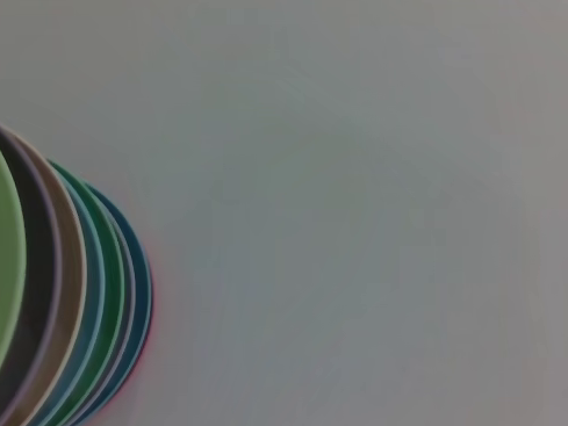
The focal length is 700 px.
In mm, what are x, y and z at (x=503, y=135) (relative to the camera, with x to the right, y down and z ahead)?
(161, -57, 518)

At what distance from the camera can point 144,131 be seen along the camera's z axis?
0.55 metres

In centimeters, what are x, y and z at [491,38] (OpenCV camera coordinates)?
(15.7, -13.2, 53.2)

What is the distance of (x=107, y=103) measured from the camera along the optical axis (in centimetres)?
55.5

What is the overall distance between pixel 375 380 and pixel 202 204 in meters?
0.18

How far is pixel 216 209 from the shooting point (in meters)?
0.53

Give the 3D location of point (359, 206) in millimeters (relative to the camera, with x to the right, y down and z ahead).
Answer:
(56, -5, 521)

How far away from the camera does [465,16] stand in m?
0.54

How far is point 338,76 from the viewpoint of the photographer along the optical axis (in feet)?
1.77

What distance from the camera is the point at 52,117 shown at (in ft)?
1.83

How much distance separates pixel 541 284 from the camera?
1.628 ft

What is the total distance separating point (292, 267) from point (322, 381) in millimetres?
83

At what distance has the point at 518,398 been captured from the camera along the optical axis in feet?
1.59

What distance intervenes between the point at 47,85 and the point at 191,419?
28.4 cm

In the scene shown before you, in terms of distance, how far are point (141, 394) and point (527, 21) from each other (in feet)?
1.31

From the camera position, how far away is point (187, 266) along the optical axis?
52.6 cm

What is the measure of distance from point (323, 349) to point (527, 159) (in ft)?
0.66

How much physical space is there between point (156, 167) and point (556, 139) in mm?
298
